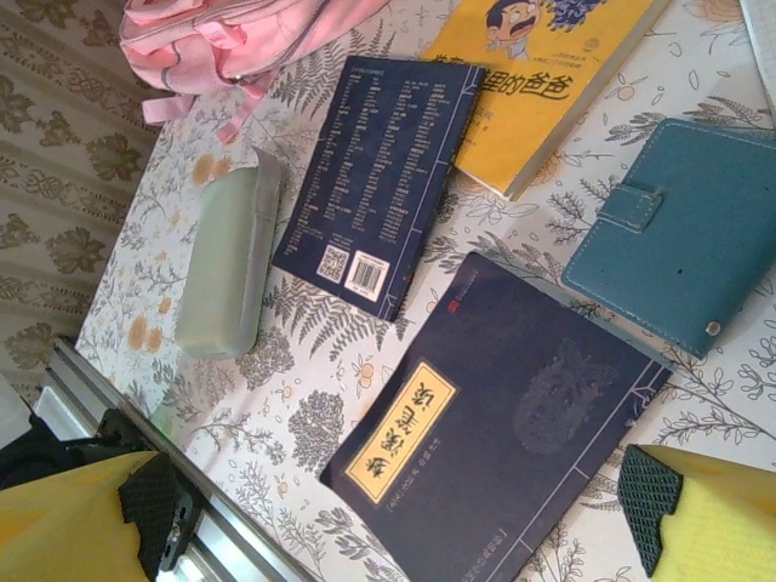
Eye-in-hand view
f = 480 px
Would at least one of these be false in the camera view: 'the thin navy book at (497, 424) is left of the gripper', 'the gripper is right of the thin navy book at (497, 424)'? -> Yes
Someone sees this photo reflected in a mirror. Which half, right or left, should they look at to find the pale green pencil case at (224, 261)? -> Right
If an object at the centre and the pale green pencil case at (224, 261) were listed from right to left, would the pale green pencil case at (224, 261) be listed after or before the centre object? -> After
